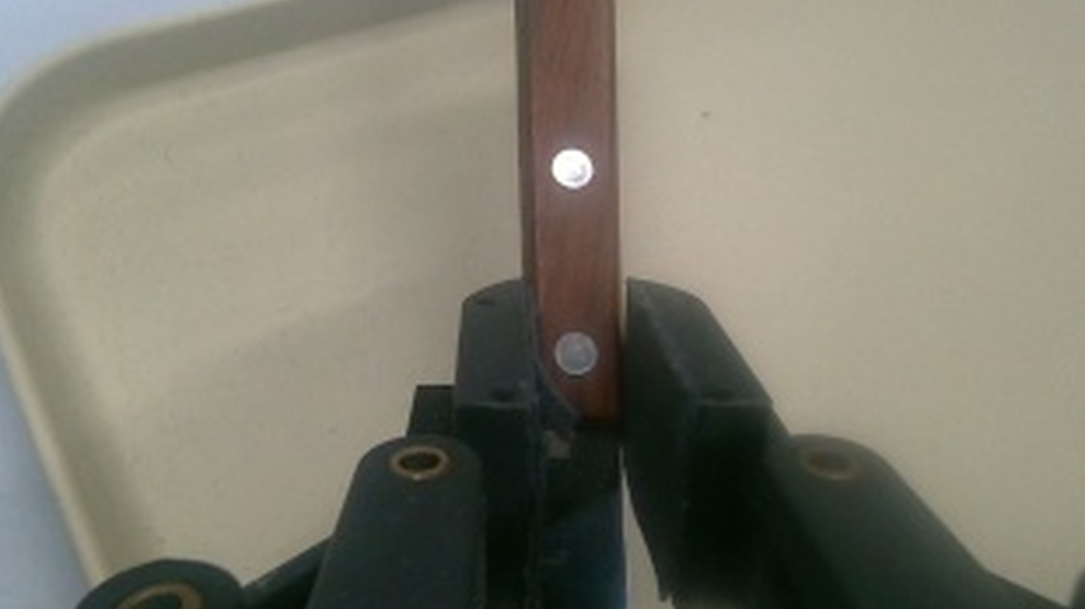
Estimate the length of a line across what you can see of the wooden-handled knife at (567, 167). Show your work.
Physical size ≈ 1.3 cm
Edges: (519, 169), (617, 166)
Size in pixels = √((617 - 519)² + (169 - 166)²) = 98 px
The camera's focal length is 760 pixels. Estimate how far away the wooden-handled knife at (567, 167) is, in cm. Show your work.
Distance from the camera = focal length × physical size / size in pixels = 760 × 1.3 / 98 = 10.1 cm
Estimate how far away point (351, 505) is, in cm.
6.6
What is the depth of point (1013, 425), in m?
0.16
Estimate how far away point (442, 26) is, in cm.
16.7
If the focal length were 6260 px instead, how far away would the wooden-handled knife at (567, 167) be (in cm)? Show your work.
Distance from the camera = focal length × physical size / size in pixels = 6260 × 1.3 / 98 = 83.0 cm
